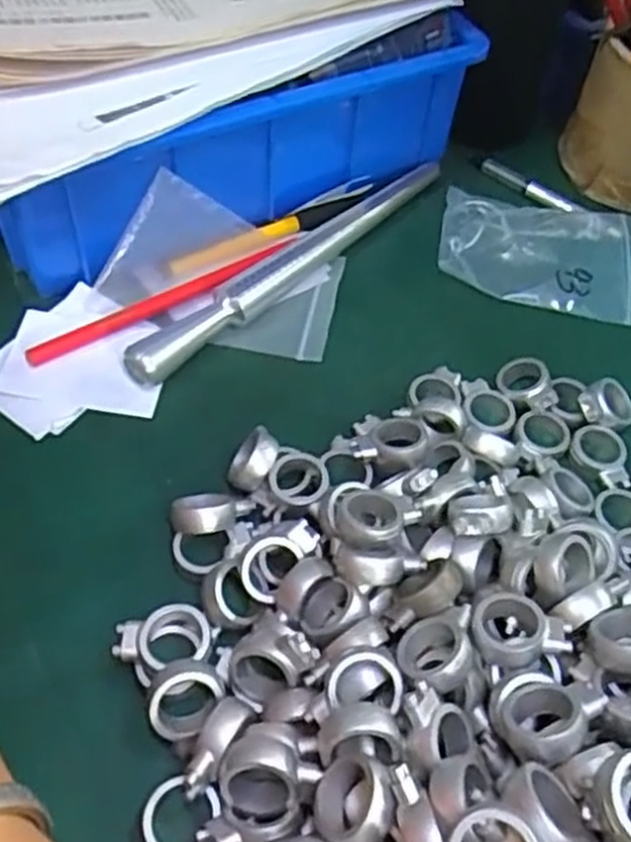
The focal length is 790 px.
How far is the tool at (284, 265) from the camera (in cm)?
43.2
